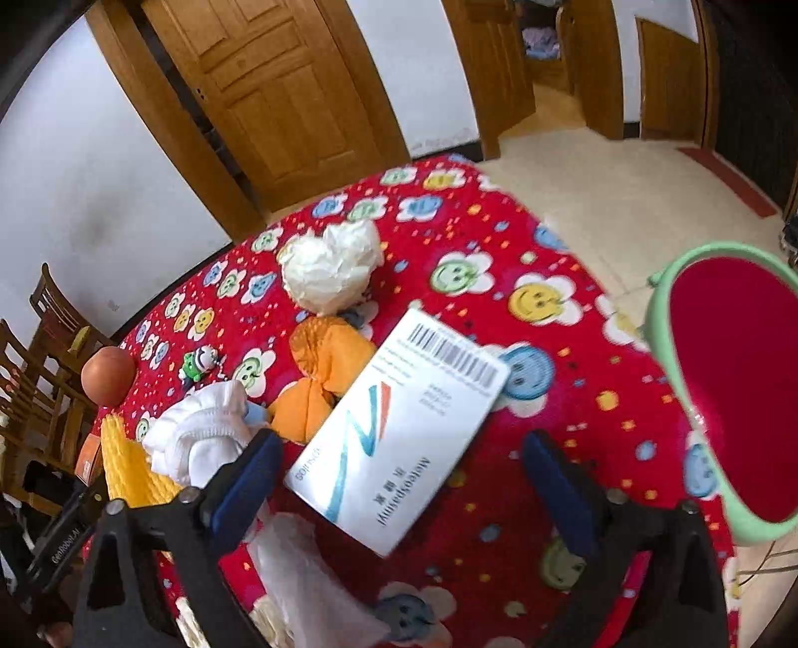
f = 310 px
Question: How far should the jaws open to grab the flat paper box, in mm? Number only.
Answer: 48

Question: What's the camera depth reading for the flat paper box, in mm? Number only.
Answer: 107

